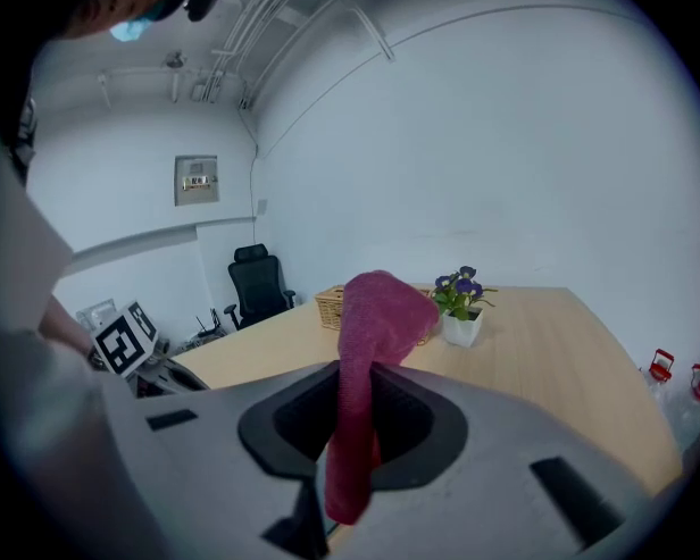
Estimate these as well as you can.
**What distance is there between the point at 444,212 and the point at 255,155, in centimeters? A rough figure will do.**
245

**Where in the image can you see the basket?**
330,308

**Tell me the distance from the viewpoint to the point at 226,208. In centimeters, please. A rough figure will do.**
169

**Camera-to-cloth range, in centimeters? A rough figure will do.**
11

